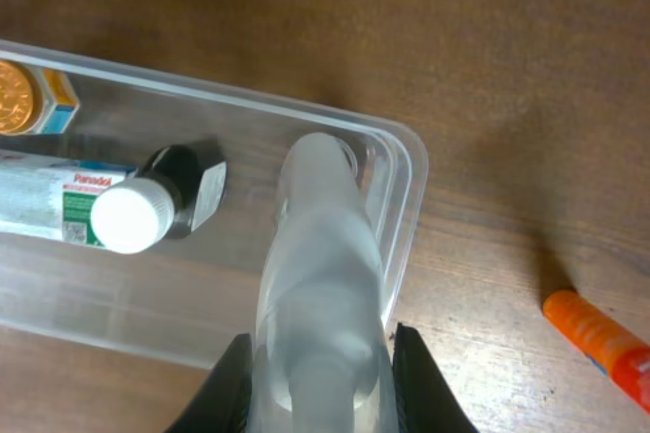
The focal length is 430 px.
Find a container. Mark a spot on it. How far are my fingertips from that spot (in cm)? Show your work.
Where the fingertips would meet: at (297, 357), depth ≈ 9.5 cm
Container: at (160, 302), depth ≈ 31.4 cm
Forward = object depth - fingertip depth = 31.4 - 9.5 = 21.9 cm
Right of the fingertips ≈ -10.1 cm
Down from the fingertips ≈ 4.0 cm
Distance = √(forward² + right² + down²) = √(21.9² + (-10.1)² + 4.0²) = 24.4 cm
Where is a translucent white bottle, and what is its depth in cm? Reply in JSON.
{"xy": [323, 398], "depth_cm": 7.1}
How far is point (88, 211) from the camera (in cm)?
26.6
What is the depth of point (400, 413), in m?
0.061
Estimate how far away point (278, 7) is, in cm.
26.8
